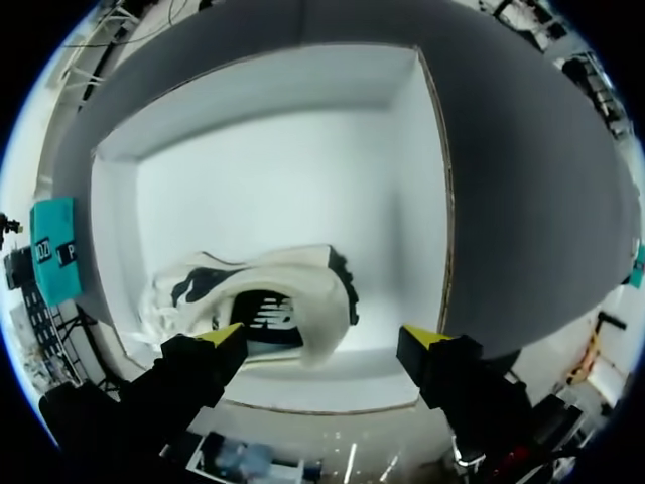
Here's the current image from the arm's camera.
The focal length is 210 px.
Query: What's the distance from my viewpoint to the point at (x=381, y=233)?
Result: 21.6 centimeters
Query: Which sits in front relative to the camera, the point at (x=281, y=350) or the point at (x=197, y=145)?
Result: the point at (x=281, y=350)
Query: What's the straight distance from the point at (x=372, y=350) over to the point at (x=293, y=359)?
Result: 12.5 centimeters
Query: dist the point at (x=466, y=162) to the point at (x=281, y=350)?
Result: 27.5 centimeters
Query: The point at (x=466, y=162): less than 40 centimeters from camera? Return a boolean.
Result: true
